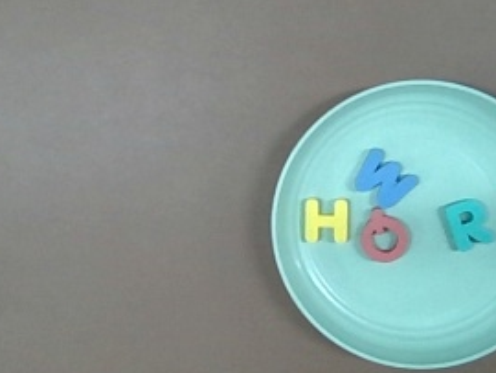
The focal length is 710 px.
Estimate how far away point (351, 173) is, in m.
0.51
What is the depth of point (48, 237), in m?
0.55
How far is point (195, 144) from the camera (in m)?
0.53
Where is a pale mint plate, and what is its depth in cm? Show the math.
Location: (436, 291)
Endpoints: (421, 81), (421, 366)
Span in the image = 366 − 81 = 285 px
Physical span ≈ 19.9 cm
Depth = focal length × physical span / span in the image = 710 × 19.9 / 285 = 49.6 cm
